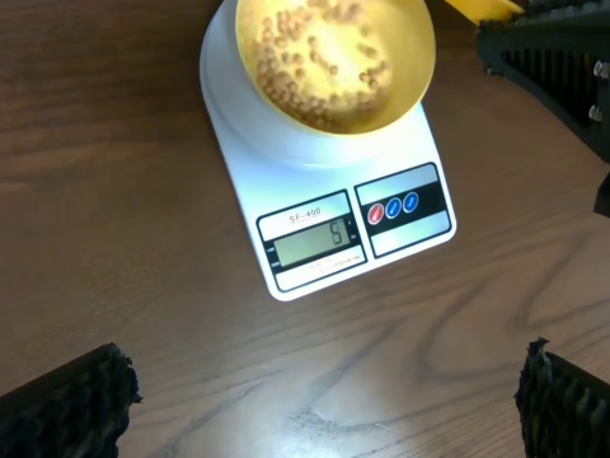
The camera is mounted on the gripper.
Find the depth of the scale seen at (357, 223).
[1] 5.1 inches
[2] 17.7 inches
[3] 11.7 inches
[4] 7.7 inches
[3] 11.7 inches
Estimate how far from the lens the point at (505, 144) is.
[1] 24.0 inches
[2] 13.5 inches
[2] 13.5 inches
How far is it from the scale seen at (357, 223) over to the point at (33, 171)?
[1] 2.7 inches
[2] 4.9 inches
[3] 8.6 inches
[3] 8.6 inches
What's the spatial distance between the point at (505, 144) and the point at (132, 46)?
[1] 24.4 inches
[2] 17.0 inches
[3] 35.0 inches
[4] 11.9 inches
[4] 11.9 inches
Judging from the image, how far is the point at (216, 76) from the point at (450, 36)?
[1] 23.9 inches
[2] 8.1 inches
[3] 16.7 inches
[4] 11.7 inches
[2] 8.1 inches
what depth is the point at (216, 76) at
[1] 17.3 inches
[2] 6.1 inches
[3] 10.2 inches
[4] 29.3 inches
[3] 10.2 inches
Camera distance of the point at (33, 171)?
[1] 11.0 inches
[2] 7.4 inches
[1] 11.0 inches
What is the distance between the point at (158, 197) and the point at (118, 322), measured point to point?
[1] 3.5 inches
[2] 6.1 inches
[1] 3.5 inches
